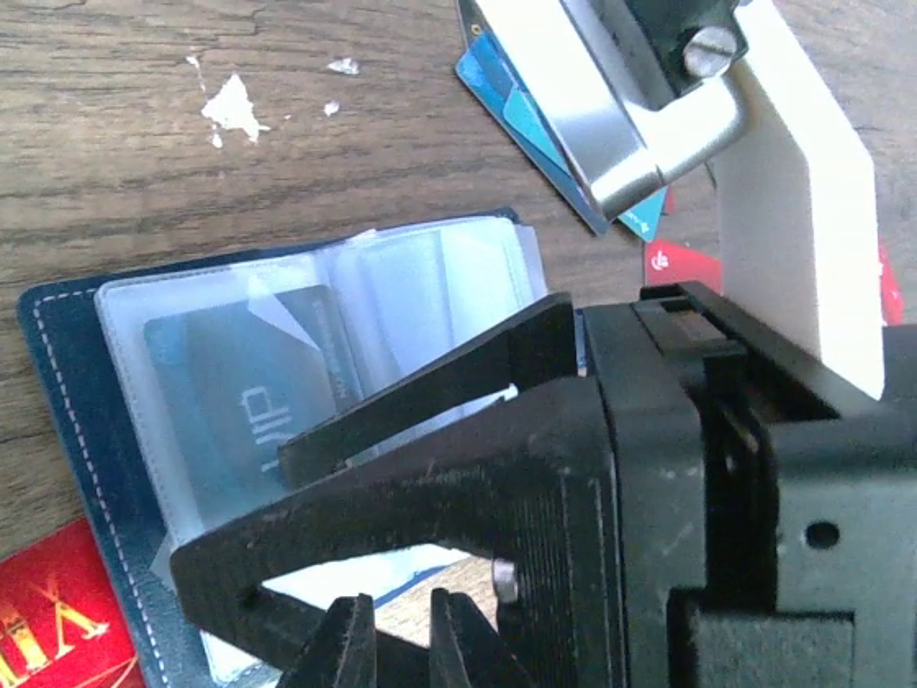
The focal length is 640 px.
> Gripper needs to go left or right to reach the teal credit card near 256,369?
Left.
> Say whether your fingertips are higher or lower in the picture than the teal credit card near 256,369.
Lower.
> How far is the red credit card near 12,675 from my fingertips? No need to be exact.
About 4 inches.
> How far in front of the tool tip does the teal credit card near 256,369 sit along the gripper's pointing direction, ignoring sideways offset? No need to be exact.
About 3 inches.
